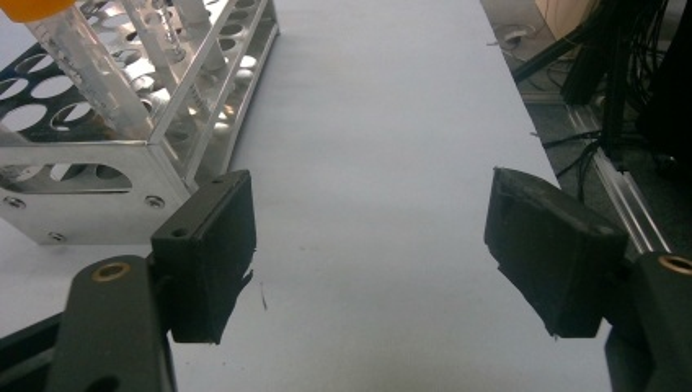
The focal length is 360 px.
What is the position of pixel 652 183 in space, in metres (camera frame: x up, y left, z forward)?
(0.036, -0.921, 1.058)

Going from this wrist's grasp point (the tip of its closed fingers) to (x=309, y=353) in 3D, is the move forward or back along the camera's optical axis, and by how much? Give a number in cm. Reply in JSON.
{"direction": "forward", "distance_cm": 4.1}

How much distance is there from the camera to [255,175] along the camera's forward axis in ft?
0.738

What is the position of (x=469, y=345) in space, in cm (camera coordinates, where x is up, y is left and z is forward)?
(-6.4, -5.3, 15.2)

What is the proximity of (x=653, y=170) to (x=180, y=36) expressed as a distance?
1.380m

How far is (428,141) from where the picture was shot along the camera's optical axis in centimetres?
23.6

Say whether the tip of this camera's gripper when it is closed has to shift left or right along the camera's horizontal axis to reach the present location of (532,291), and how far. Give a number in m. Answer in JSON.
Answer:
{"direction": "right", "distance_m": 0.037}

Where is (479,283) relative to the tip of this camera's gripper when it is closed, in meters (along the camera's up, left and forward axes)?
(-0.035, -0.055, 0.058)

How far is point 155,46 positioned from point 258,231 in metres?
0.103

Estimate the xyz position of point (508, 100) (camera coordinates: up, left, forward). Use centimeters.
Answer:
(7.0, -12.0, 26.1)

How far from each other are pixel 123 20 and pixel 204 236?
0.208 m

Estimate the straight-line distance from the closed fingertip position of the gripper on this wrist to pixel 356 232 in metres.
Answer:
0.082

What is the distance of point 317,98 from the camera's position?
275mm

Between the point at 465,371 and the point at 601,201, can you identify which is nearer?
the point at 465,371

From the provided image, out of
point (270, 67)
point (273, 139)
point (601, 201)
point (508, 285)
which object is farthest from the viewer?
point (601, 201)

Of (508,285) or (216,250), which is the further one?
(508,285)

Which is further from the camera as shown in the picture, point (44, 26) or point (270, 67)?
point (270, 67)

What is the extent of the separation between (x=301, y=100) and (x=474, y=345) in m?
0.205

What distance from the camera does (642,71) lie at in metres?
1.100

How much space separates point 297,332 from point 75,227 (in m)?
0.131

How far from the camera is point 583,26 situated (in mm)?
1158

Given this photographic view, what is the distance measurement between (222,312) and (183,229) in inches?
0.84

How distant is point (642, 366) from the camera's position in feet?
0.203

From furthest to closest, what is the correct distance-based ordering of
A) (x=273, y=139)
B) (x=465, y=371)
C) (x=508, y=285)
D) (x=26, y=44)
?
1. (x=26, y=44)
2. (x=273, y=139)
3. (x=508, y=285)
4. (x=465, y=371)

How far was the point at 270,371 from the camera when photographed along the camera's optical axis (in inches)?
5.89

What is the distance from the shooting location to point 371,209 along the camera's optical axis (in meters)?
0.202

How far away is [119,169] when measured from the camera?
0.488ft
